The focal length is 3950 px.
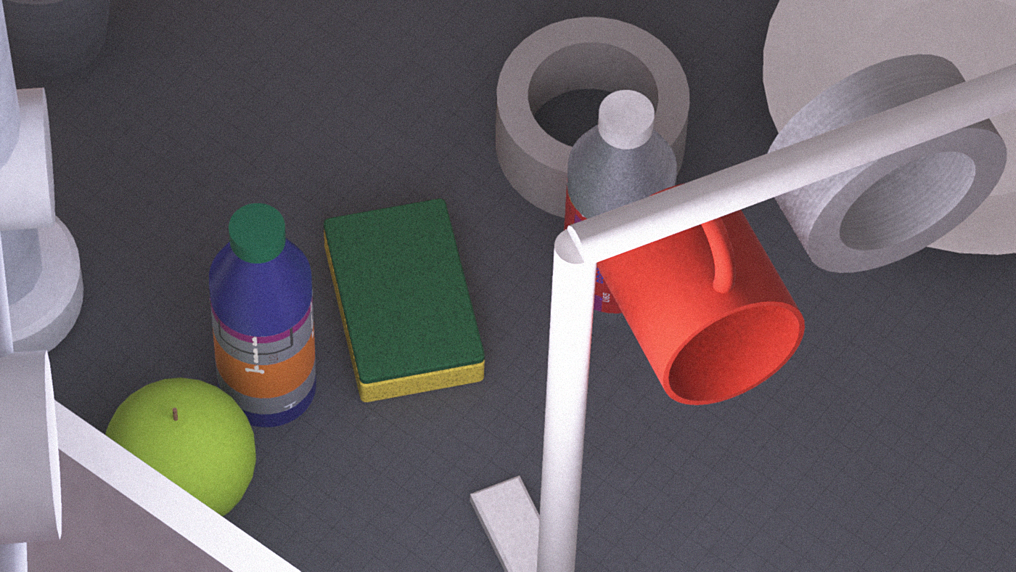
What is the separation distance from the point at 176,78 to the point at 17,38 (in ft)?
0.334

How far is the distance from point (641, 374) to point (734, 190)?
0.405m

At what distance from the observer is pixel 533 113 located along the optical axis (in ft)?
7.676

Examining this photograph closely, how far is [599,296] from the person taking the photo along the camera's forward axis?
7.355 feet

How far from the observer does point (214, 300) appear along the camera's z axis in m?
2.140

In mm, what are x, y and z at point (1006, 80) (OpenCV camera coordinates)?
(239, -99, 1893)

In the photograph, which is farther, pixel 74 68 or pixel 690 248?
pixel 74 68

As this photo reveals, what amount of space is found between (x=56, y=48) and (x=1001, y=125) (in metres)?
0.560

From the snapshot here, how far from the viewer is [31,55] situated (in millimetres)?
2325

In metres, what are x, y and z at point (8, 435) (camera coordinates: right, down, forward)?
(-0.197, 0.059, 1.556)

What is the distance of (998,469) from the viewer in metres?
2.224

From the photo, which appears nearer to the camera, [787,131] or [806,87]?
[787,131]

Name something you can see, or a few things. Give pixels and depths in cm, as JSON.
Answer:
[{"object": "bottle", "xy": [263, 319], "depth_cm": 212.9}]

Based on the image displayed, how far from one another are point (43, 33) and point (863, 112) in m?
0.587

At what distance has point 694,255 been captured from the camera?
1.909 metres

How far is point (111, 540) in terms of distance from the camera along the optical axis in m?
2.013

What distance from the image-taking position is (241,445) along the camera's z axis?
2153 millimetres

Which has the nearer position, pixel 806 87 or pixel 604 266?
pixel 604 266
